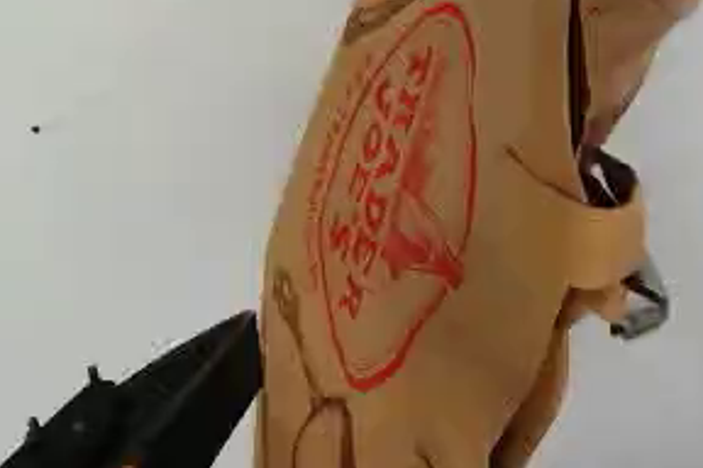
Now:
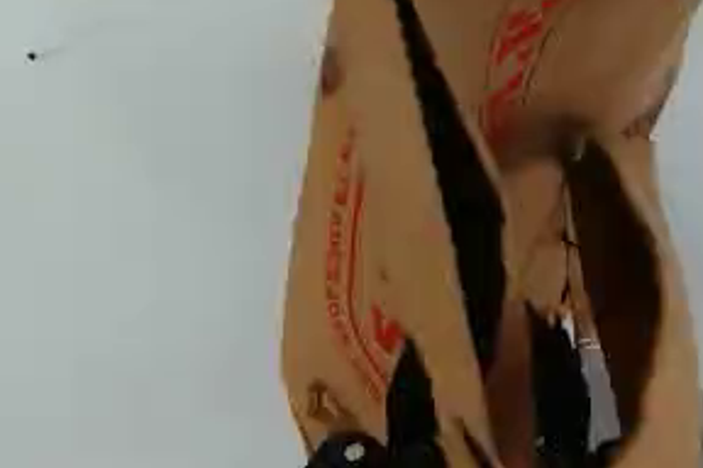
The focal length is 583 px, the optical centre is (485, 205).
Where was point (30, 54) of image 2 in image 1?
[34, 128]
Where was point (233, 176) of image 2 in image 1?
[232, 238]
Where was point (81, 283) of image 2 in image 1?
[85, 346]
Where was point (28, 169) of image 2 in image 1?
[29, 237]
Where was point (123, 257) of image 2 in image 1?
[125, 319]
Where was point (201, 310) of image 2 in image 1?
hidden
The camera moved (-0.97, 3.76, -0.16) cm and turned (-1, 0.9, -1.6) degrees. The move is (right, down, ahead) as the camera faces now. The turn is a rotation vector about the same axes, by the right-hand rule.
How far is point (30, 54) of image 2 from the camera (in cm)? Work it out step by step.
Same point in image 1: (34, 128)
Lens distortion: small
Corrected for the turn = (34, 128) rotated by (1, -0.9, 1.6) degrees = (20, 104)
Parallax in y = 104 - 54 = 50 px
Pixels from centre = 104 - 205 = -101 px
Depth = (focal length * move down - pixels from centre * move ahead) / parallax = (583 * 3.76 - (-101) * (-0.16)) / 50 = (2192.08 - 16.16) / 50 = 2175.92 / 50 = 43.5 cm
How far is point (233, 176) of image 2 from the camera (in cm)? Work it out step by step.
Same point in image 1: (232, 238)
Lens distortion: small
Corrected for the turn = (232, 238) rotated by (1, -0.9, 1.6) degrees = (221, 221)
Parallax in y = 221 - 176 = 45 px
Pixels from centre = 221 - 205 = 16 px
Depth = (focal length * move down - pixels from centre * move ahead) / parallax = (583 * 3.76 - 16 * (-0.16)) / 45 = (2192.08 - (-2.56)) / 45 = 2194.64 / 45 = 48.8 cm
